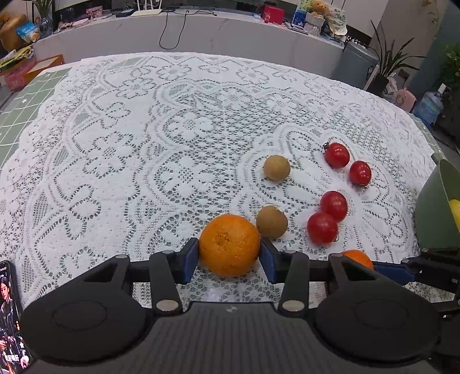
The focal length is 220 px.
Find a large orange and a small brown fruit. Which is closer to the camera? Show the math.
Large orange: at (229, 240), depth ≈ 13.5 cm
Small brown fruit: at (270, 221), depth ≈ 17.2 cm
Depths: 13.5 < 17.2
Answer: large orange
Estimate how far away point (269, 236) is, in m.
0.17
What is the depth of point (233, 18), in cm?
103.3
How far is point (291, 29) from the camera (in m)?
1.12
